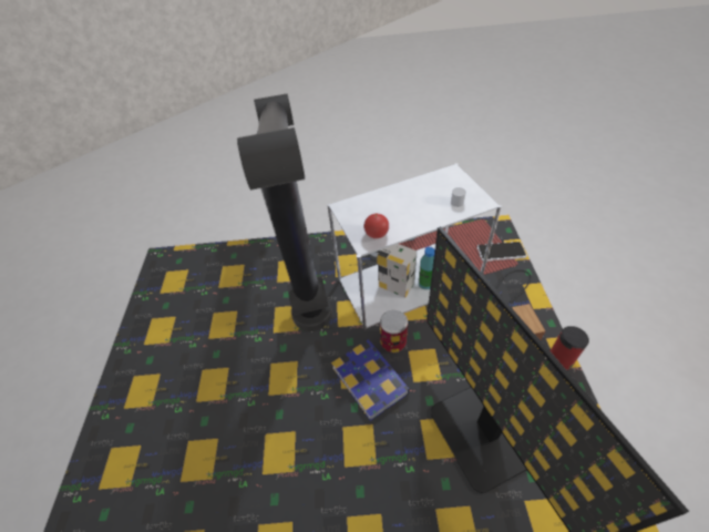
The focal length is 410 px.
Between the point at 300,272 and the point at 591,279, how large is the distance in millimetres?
2025

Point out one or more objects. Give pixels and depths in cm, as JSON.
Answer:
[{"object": "monitor", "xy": [532, 411], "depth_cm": 71.1}, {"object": "bottle", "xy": [425, 268], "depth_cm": 120.5}, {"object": "can", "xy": [393, 330], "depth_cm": 107.1}, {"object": "book", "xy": [370, 379], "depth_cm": 107.3}]

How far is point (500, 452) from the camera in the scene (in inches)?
37.47

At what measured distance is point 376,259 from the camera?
1384mm

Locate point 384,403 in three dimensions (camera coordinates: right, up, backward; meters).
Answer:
(0.077, -0.348, -1.027)

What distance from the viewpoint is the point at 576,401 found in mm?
585

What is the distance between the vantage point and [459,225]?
1.47 m

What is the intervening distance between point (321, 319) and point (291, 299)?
12.3 cm

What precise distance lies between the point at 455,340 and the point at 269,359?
540 mm

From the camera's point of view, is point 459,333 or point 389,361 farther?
point 389,361

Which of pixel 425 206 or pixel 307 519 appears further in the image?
pixel 425 206

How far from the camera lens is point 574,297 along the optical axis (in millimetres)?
2287

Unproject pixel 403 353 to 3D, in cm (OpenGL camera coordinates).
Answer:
(13.9, -24.5, -114.9)

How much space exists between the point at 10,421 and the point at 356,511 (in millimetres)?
2056

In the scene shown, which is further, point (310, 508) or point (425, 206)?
point (425, 206)

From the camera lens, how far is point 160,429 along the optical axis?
1.05 meters

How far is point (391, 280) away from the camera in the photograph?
1.24 m

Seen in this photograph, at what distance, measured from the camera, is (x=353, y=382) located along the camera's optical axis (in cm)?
107.0
